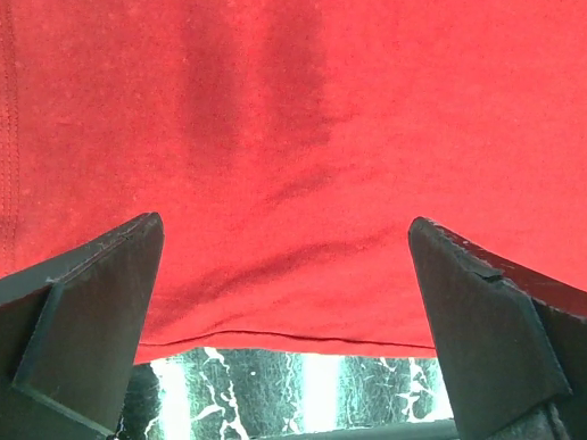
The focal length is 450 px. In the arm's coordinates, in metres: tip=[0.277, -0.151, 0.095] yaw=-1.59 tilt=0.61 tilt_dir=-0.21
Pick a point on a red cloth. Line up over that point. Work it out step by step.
Red cloth: pixel (294, 75)
Where the gripper would land: (267, 165)
Gap right in the image ≈ 0.013 m
Gap up in the image ≈ 0.045 m
Image right, in the arm's axes = (cos(yaw), sin(yaw)) = (cos(-1.59), sin(-1.59)) = (-0.019, -1.000)
Image up, in the arm's axes = (-sin(yaw), cos(yaw)) = (1.000, -0.019)
Move = gap right * image right + gap up * image up = 0.013 * (-0.019, -1.000) + 0.045 * (1.000, -0.019) = (0.045, -0.014) m
New position = tip + move = (0.277, -0.151) + (0.045, -0.014) = (0.322, -0.165) m
Distance to move = sqrt(0.045^2 + (-0.014)^2) = 0.047 m
Lined up before moving (within 0.02 m)? 0.047 >= 0.02, so no
